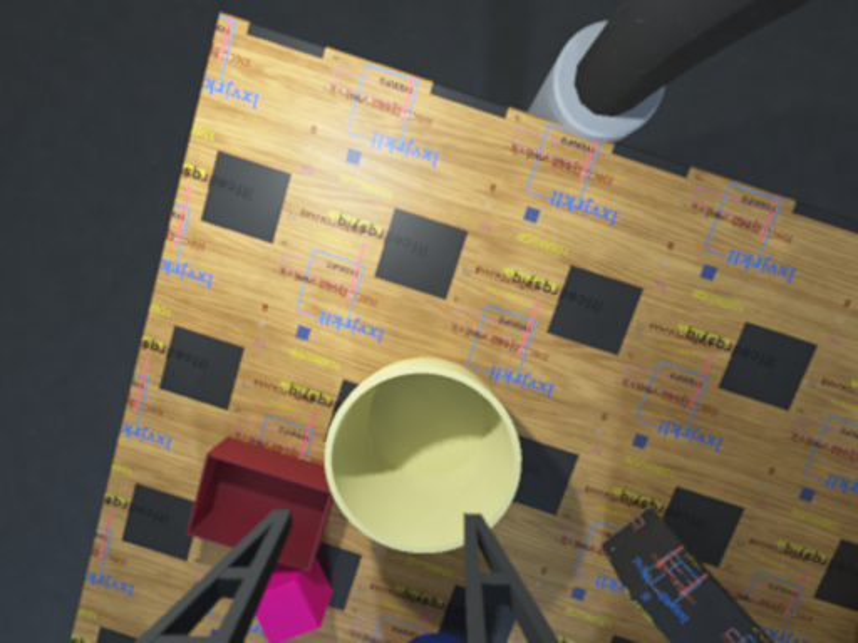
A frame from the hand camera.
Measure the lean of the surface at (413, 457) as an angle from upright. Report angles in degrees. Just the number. 90
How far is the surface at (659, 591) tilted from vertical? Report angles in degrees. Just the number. 90
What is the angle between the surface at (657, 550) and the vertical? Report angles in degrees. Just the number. 0
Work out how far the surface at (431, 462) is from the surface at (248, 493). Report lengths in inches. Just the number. 7.1
